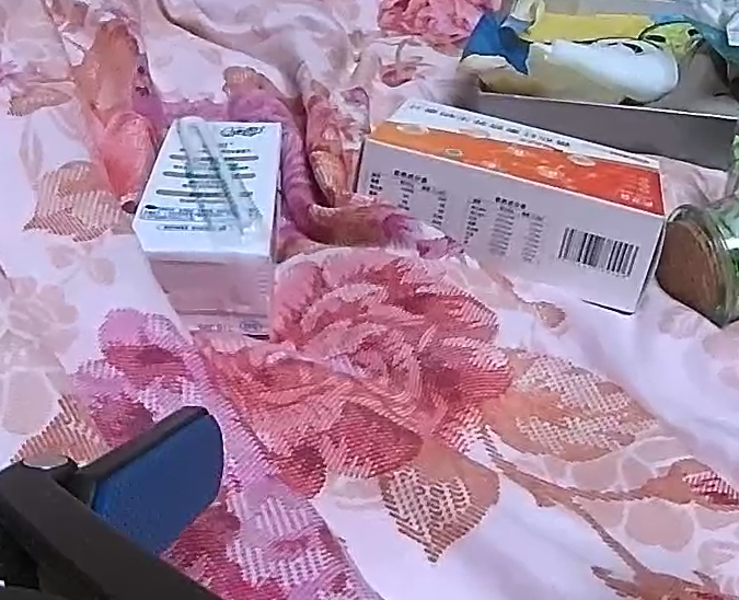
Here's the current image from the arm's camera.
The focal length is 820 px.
Distance of the surface at 189,595 from the lens?
=> 6.8 cm
Need to know if the surface at 577,100 is further from the camera than the floral sheet seen at 478,449.
=> yep
Camera-to-surface at 74,403 range?
=> 17.1 cm
What's the distance from my viewpoint to the surface at 692,564?
=> 18.8 cm
Checking: how far is the surface at 407,67 from my camera right now?
=> 52.2 cm
Which of these is closer to the viewer: the surface at 30,284 or the surface at 515,91?
=> the surface at 30,284
